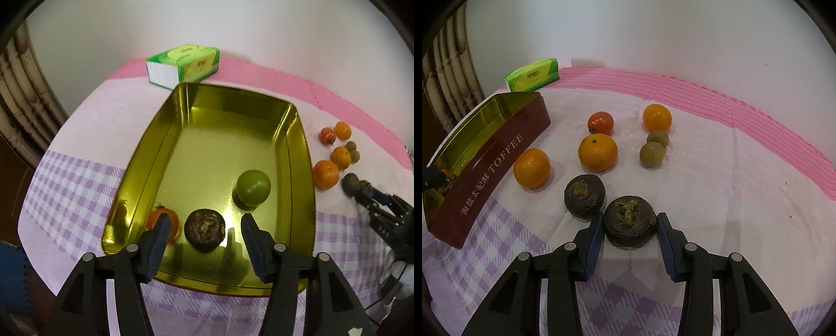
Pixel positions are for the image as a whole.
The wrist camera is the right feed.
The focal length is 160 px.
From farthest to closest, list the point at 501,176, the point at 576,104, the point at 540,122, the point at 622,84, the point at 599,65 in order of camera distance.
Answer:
the point at 599,65
the point at 622,84
the point at 576,104
the point at 540,122
the point at 501,176

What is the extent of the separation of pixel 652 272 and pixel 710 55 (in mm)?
392

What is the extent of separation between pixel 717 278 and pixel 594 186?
0.344ft

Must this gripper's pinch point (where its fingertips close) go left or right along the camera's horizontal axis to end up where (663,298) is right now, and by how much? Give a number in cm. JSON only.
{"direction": "right", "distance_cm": 2.3}

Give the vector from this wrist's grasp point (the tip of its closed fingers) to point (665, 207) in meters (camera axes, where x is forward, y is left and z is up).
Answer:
(0.005, -0.029, 0.009)

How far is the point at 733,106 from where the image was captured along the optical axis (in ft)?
0.848

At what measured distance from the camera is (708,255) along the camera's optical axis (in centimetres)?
6.6

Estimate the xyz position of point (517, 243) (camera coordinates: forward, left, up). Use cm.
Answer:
(10.7, 10.1, -6.1)

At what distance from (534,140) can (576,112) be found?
0.254 feet

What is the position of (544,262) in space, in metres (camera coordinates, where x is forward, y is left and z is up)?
(0.065, 0.045, -0.045)

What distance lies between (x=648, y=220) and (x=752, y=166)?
0.167 m

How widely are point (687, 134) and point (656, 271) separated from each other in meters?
0.163

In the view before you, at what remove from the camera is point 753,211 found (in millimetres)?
130

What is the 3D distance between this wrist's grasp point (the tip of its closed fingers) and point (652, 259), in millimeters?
38

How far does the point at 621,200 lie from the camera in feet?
0.375

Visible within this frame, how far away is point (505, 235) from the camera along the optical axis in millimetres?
109

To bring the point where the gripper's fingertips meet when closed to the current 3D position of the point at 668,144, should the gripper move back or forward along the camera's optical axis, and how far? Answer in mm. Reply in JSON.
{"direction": "forward", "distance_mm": 50}

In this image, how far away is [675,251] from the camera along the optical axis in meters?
0.074

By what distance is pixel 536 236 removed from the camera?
0.113 metres

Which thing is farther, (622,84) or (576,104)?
(622,84)

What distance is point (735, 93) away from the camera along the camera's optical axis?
275 millimetres

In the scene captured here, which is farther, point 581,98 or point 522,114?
point 581,98

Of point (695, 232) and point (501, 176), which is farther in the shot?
point (501, 176)

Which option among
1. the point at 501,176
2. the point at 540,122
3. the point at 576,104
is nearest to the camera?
the point at 501,176

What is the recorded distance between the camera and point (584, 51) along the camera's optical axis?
33.4 centimetres

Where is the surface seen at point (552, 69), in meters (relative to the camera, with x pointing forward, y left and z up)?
(0.291, 0.190, 0.259)

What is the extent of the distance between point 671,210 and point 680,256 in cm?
6.4
